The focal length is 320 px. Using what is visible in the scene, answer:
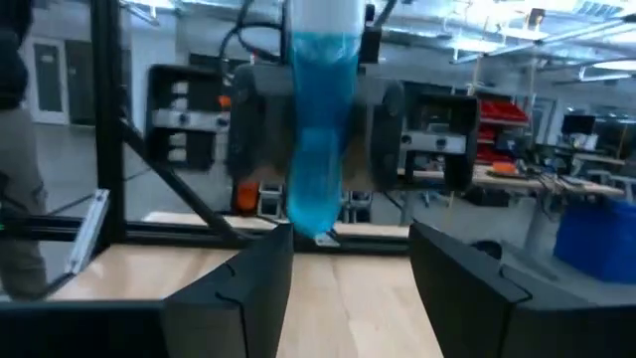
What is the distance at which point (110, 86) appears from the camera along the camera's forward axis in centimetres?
54.1

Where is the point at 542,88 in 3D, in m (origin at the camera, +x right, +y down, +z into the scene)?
(3.459, -1.435, 4.900)

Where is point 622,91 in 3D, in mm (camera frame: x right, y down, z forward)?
(4588, -1339, 4777)

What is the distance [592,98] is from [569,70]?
1.882 feet

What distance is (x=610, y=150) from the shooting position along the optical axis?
4.491 metres

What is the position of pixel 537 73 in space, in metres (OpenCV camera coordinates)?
(3.361, -1.656, 4.868)

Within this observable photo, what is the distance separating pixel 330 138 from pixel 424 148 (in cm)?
7.0

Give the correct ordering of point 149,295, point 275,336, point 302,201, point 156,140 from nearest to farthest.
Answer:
point 275,336
point 302,201
point 156,140
point 149,295

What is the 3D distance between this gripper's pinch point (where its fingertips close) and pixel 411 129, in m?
0.094

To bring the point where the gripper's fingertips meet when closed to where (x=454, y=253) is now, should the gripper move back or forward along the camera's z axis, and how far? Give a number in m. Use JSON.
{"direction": "back", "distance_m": 0.031}

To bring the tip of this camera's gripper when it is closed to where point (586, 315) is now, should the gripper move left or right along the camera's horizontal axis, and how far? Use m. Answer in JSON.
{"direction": "right", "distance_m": 0.025}

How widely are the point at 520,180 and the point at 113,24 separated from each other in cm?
263.2

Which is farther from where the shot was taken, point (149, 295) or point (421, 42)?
point (421, 42)

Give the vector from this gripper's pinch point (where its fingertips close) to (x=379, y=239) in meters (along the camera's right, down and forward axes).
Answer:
(0.126, 0.115, 0.617)

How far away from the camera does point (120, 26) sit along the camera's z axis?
541 millimetres

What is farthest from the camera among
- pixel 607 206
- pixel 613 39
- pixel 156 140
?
pixel 613 39

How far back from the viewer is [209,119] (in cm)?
17.4

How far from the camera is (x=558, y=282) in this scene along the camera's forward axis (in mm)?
2445

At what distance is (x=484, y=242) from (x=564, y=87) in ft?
18.518

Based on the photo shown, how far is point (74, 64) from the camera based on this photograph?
412.6 centimetres

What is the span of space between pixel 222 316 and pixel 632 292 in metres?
3.507

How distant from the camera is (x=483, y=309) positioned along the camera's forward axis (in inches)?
2.52

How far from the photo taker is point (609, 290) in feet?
7.931

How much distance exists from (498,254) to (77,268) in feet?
2.661

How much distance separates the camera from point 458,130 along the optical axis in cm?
18.4

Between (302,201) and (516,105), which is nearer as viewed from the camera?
(302,201)

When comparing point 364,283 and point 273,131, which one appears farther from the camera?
point 364,283
